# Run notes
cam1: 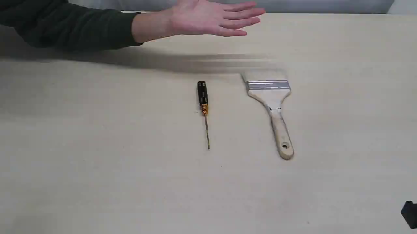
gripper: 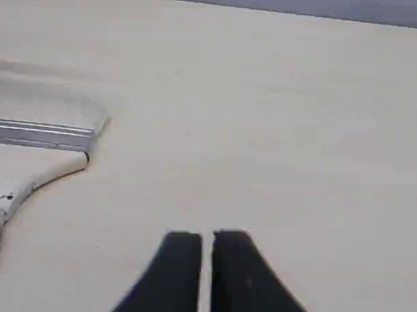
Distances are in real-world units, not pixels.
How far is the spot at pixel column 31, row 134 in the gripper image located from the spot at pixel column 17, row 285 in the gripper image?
13.8cm

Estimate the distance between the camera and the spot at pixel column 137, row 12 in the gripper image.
62.3cm

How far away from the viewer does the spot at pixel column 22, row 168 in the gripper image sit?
40.0cm

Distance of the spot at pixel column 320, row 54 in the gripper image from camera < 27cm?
No

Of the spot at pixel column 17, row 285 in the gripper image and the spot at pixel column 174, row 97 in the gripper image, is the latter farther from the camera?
Yes

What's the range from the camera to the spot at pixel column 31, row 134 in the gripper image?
43.1cm

